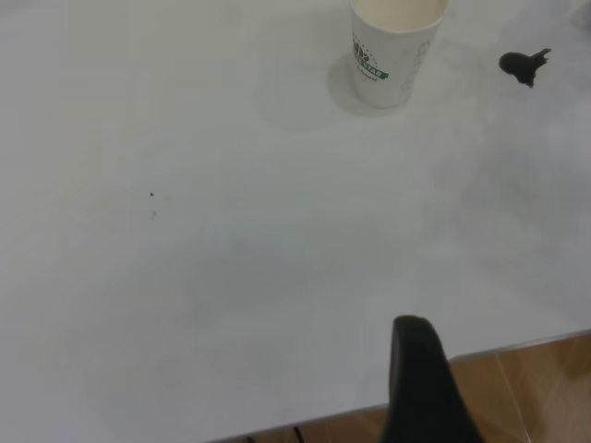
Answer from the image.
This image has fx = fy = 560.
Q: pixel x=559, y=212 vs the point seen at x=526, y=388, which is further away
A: point seen at x=526, y=388
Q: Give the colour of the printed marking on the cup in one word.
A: Green
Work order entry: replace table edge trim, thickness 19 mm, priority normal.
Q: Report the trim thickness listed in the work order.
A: 19 mm
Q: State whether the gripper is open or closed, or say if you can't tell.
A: Can't tell from this view
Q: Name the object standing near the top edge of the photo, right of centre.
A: It is a white paper cup.
